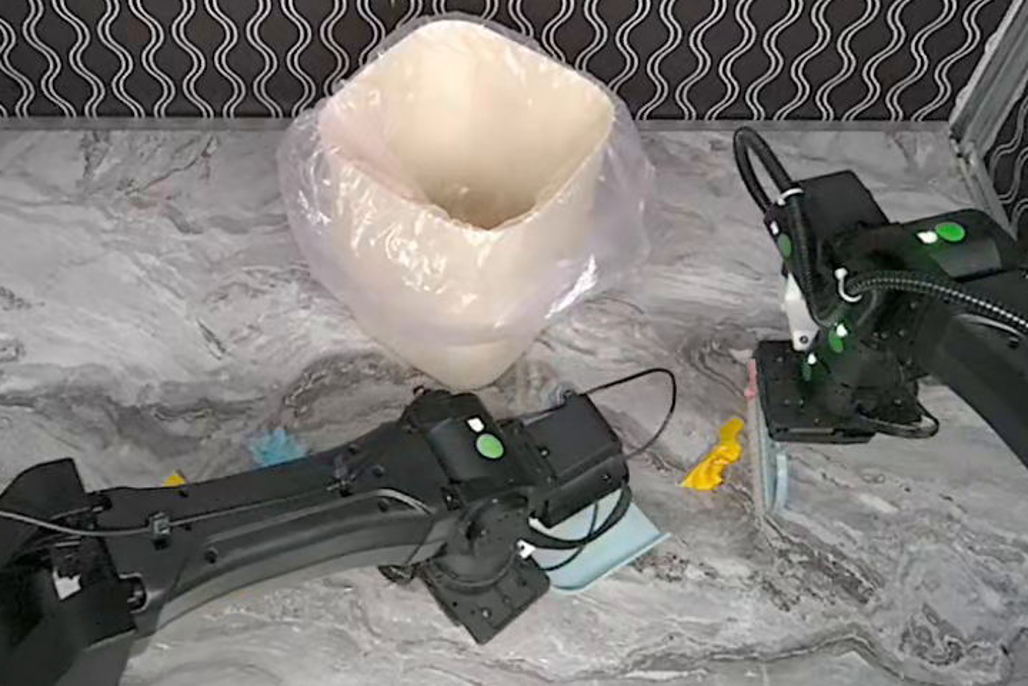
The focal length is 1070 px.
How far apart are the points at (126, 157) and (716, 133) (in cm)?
68.0
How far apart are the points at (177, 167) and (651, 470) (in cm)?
60.9
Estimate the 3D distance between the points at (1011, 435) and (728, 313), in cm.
54.1
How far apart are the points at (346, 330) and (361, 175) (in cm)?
26.2
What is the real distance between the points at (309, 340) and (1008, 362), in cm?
65.7
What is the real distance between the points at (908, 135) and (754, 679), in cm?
67.8
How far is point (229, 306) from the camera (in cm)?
108.4
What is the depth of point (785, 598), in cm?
88.6
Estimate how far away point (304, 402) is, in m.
1.01
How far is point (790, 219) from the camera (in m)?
0.69
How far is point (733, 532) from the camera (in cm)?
92.7
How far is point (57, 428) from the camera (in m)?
0.99
